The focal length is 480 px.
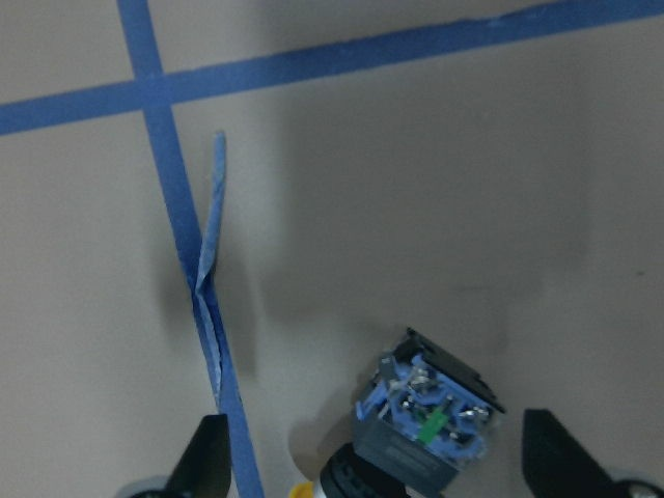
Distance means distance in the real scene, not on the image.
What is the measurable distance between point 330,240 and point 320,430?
75mm

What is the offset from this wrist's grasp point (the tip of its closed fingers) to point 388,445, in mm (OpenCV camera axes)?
(4, 4, -9)

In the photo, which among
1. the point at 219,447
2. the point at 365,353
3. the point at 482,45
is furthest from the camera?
the point at 365,353

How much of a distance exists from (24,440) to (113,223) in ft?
0.32

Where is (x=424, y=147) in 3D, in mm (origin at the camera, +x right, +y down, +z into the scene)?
(30, -35, 162)

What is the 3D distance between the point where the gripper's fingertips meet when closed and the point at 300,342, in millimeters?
39

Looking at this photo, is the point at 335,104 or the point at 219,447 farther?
the point at 335,104

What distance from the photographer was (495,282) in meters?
0.17

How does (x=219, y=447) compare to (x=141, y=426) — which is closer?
(x=219, y=447)

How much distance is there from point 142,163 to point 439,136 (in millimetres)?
101

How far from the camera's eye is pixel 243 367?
0.592 feet

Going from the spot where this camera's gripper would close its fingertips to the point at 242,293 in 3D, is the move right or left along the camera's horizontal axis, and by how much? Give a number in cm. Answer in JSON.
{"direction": "left", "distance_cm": 4.6}

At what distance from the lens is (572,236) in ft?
0.55

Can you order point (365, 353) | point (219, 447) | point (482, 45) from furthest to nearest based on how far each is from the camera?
1. point (365, 353)
2. point (482, 45)
3. point (219, 447)

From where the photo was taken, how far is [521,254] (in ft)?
0.55

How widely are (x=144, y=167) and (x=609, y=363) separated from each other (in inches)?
7.12

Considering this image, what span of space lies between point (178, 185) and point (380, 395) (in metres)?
0.10

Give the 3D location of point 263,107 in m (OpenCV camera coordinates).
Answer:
(-0.024, -0.048, 0.161)

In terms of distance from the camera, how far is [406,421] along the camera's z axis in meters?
0.15

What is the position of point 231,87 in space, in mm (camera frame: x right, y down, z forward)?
(-34, -54, 159)

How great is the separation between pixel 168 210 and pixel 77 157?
0.04 m

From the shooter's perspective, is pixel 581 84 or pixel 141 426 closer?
pixel 581 84

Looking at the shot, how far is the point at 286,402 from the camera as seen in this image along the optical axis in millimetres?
183

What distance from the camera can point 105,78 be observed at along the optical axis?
0.521ft

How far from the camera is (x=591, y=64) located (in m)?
0.16

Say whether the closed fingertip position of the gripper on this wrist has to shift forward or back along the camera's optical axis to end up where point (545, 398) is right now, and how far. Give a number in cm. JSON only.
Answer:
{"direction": "forward", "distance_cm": 2.0}

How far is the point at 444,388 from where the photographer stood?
0.15 m
